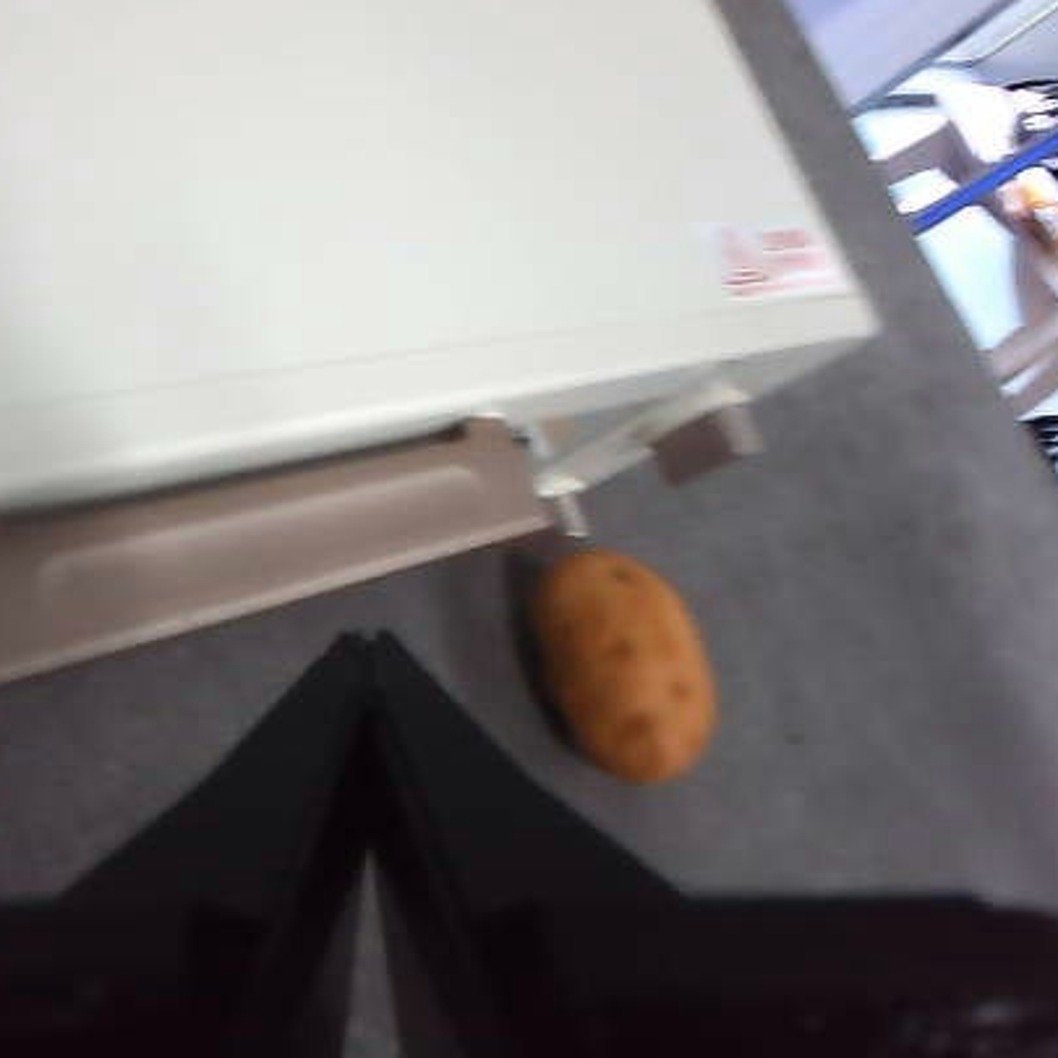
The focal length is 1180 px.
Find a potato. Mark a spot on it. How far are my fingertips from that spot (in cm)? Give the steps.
Where the fingertips would meet: at (374, 717), depth ~ 12.3 cm
Potato: at (628, 664), depth ~ 45.0 cm
Forward = object depth - fingertip depth = 45.0 - 12.3 = 32.7 cm
Right of the fingertips ~ 9.9 cm
Down from the fingertips ~ 5.8 cm
Straight-line distance = sqrt(forward**2 + right**2 + down**2) = sqrt(32.7**2 + 9.9**2 + 5.8**2) = 34.7 cm
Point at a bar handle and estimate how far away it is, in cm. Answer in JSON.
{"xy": [215, 552], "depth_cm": 21.0}
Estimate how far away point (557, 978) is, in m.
0.053
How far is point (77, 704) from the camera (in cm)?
39.0
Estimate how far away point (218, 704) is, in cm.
41.6
